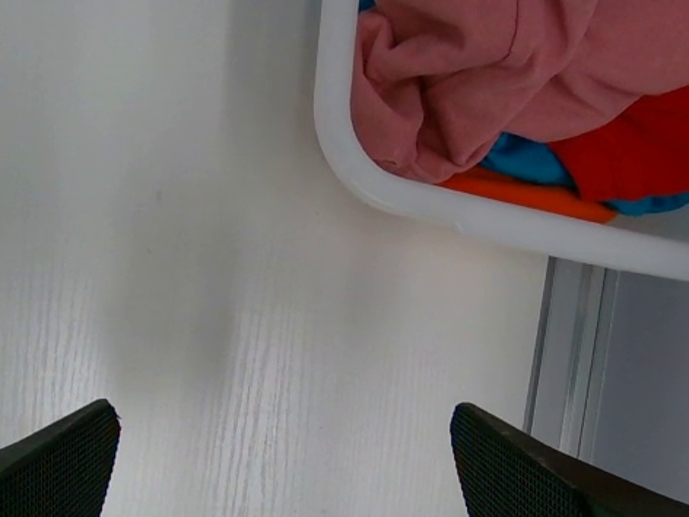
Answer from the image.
- How far across, left or right, is the red cloth near (683,139) from the jaws (cm)? Answer in JSON. Use signs: + is right.
- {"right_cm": 17.6}
- The white plastic basket near (676,249) sideways from the fingers: how far (cm)? Answer in JSON. Positive means right.
- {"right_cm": 17.3}
- Would a 9.7 cm advance of the TCP along its approach vector fall short of the red cloth near (683,139)? Answer in JSON.
- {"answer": true}
